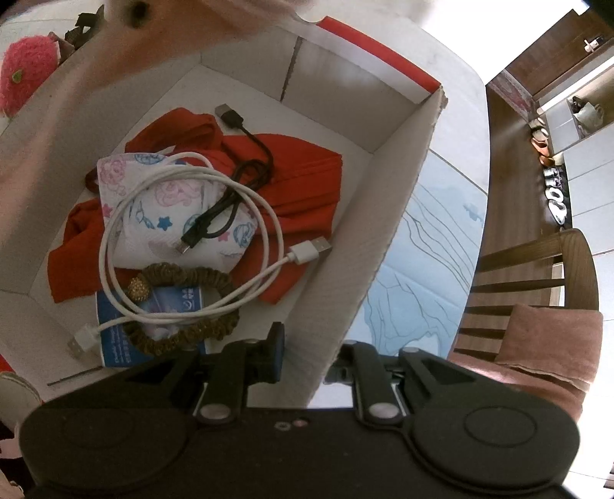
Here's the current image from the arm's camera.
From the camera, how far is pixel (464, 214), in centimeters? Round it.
27 centimeters
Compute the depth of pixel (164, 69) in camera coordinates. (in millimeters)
184 millimeters
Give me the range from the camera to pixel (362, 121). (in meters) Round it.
0.21 meters
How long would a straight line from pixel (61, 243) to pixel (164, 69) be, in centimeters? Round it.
17 centimeters
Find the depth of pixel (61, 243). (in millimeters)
171 millimeters
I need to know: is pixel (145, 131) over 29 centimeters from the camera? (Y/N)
N
